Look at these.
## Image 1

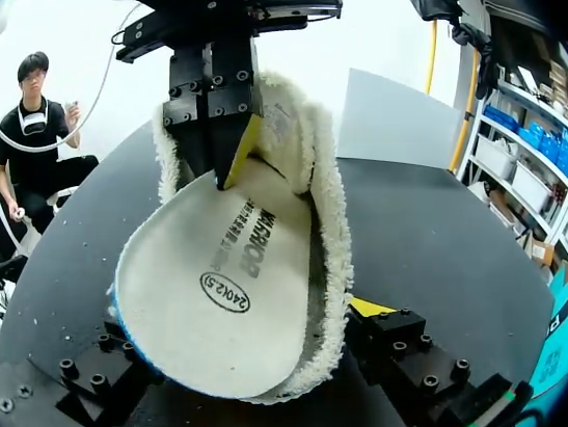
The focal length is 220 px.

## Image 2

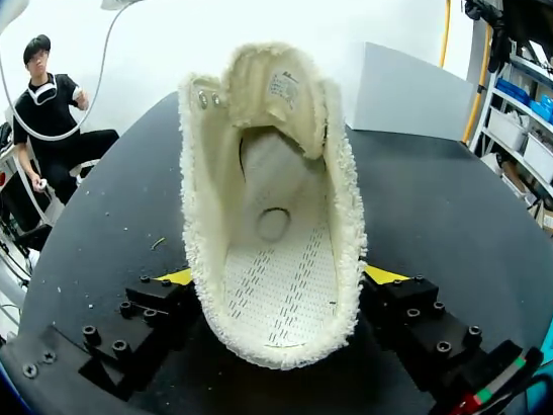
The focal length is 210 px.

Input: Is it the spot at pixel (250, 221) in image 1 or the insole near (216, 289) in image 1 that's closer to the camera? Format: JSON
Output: {"value": "insole near (216, 289) in image 1"}
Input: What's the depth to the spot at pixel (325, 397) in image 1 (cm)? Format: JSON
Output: {"value_cm": 7.9}
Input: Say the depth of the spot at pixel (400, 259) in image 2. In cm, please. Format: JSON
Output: {"value_cm": 13.1}
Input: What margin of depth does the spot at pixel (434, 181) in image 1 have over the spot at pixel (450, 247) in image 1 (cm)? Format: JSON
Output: {"value_cm": 13.9}
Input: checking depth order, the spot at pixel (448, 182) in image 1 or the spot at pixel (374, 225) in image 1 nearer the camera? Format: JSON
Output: {"value": "spot at pixel (374, 225) in image 1"}
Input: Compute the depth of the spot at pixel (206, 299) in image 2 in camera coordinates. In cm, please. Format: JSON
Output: {"value_cm": 6.8}
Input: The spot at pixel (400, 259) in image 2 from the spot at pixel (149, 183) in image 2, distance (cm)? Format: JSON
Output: {"value_cm": 23.0}
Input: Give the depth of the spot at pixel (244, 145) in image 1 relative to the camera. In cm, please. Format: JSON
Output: {"value_cm": 9.6}
